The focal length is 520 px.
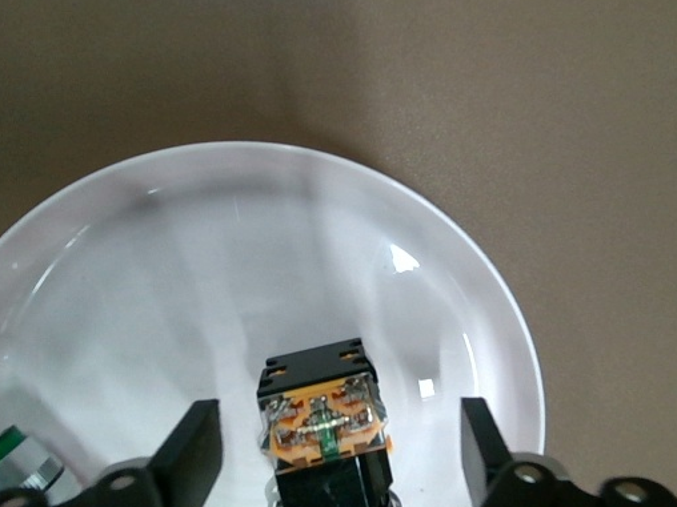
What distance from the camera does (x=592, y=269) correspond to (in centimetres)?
17.4

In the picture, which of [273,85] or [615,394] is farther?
[615,394]

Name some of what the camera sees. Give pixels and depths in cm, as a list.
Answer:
- orange switch [324,429]: 14.8 cm
- pink plate [212,254]: 16.5 cm

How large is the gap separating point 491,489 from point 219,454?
0.276 feet

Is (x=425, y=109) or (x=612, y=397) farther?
(x=612, y=397)

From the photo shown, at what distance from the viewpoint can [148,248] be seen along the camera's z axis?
0.163m

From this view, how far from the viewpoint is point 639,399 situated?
0.184 m

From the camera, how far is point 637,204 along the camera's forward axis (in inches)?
6.71

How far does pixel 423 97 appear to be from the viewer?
16.1 centimetres

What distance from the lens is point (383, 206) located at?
156mm

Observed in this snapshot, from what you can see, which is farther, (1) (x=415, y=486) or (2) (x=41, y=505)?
(1) (x=415, y=486)

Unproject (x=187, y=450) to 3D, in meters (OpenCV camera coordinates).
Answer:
(-0.037, 0.049, 0.132)

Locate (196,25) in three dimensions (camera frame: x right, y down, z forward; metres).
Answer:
(-0.043, -0.069, 0.155)

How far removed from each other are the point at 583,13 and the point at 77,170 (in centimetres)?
16.7

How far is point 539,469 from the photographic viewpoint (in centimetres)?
10.8

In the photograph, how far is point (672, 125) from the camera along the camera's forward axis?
16.6 cm

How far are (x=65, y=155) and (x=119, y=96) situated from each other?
24 millimetres

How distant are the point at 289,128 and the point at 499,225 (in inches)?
2.99
